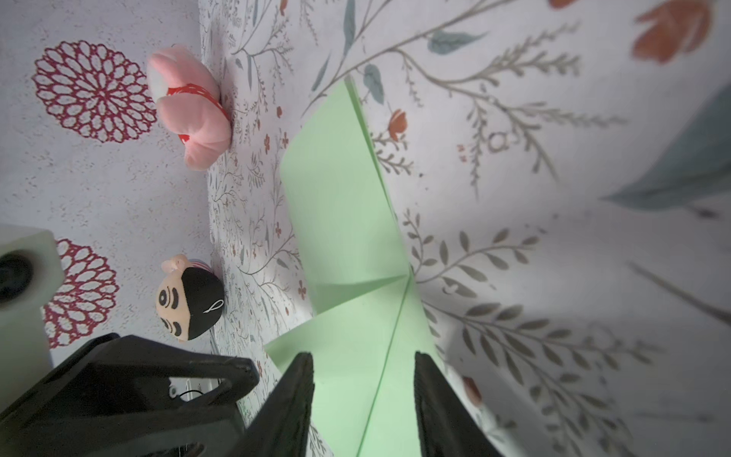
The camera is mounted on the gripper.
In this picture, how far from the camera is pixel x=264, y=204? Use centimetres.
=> 26.0 centimetres.
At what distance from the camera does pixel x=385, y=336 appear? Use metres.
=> 0.125 metres.
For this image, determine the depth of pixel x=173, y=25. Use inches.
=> 21.6 inches.
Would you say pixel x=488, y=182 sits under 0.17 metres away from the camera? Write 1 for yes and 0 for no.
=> 1
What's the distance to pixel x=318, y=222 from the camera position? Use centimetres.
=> 17.4 centimetres.
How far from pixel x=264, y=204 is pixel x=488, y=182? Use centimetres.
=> 22.7 centimetres.
